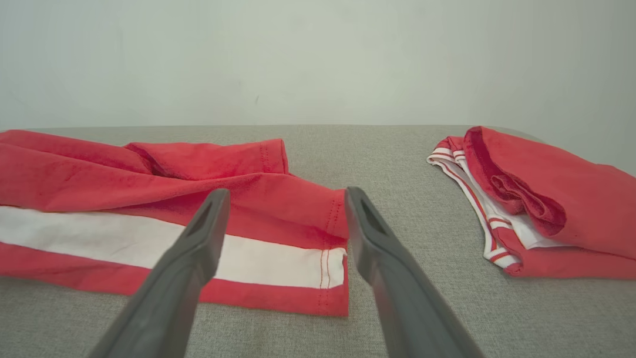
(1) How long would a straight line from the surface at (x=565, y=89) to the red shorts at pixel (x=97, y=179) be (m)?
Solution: 0.820 m
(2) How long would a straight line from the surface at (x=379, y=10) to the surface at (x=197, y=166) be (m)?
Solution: 0.484 m
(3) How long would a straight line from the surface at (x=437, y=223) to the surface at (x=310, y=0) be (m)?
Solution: 0.483 m
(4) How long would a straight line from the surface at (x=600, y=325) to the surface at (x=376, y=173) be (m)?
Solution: 0.209 m
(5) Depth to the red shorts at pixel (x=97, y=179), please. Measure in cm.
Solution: 21.5 cm
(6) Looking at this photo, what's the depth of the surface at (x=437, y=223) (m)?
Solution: 0.258 m
